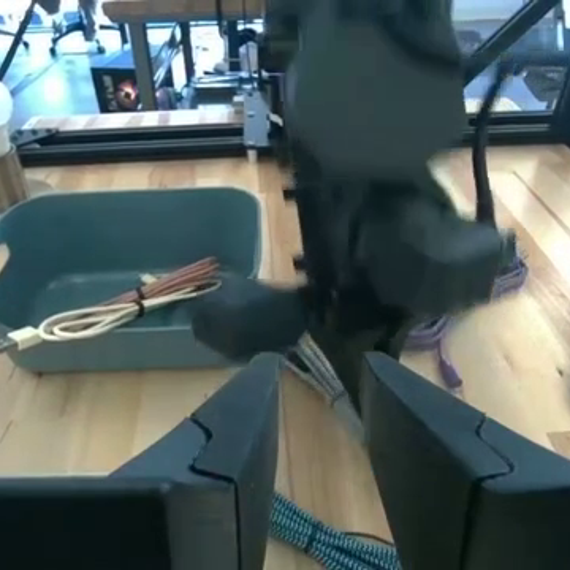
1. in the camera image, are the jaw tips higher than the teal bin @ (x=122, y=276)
no
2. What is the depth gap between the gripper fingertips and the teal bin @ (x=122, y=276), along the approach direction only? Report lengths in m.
0.344 metres
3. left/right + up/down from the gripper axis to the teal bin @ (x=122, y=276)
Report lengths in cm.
15.0 centimetres left; 9.1 centimetres down
